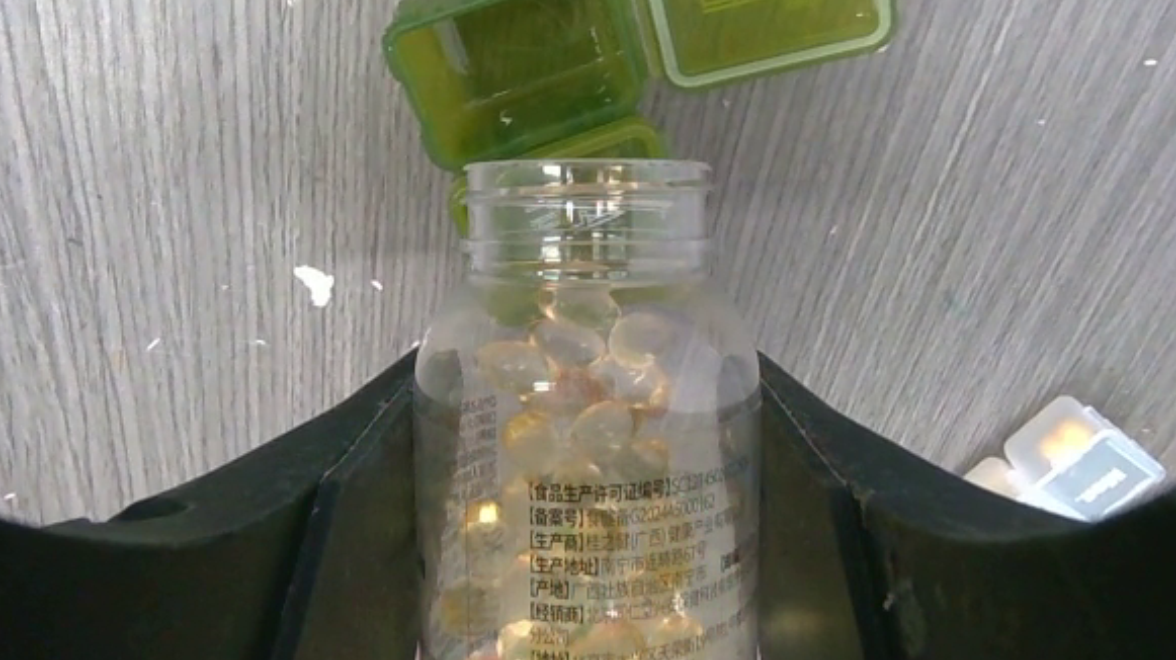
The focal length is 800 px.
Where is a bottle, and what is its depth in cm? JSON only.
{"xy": [585, 432], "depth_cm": 9.7}
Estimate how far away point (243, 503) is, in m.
0.075
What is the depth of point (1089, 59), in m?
0.180
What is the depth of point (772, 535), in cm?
10.4
